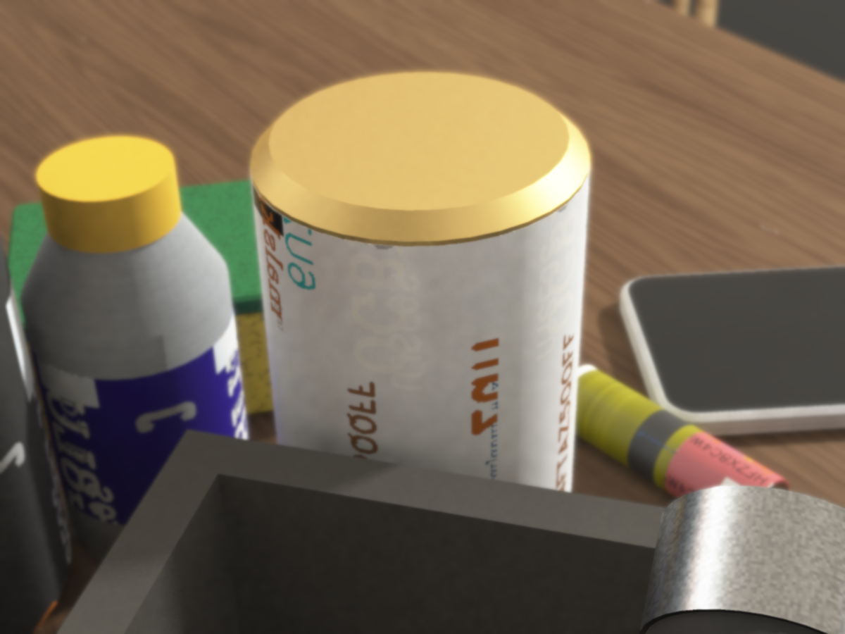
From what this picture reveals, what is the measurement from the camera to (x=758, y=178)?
1.626ft

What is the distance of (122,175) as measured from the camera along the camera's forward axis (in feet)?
0.98

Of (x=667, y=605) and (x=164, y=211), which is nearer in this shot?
(x=667, y=605)

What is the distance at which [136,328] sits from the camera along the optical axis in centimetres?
29.9

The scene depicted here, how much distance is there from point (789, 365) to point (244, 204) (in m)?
0.17

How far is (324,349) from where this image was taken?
258mm

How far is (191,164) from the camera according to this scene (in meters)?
0.51

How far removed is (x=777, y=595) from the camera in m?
0.16

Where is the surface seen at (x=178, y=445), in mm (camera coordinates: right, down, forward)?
(-47, 25, 260)

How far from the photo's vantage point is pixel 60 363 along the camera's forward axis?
12.02 inches

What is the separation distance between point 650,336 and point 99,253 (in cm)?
17.5

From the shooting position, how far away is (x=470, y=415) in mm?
261

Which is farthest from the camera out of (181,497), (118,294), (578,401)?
(578,401)

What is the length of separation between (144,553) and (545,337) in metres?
0.09

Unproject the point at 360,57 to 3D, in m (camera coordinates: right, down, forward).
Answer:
(-0.027, -0.113, 0.590)

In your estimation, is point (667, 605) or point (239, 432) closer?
point (667, 605)

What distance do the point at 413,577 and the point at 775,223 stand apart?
260 mm
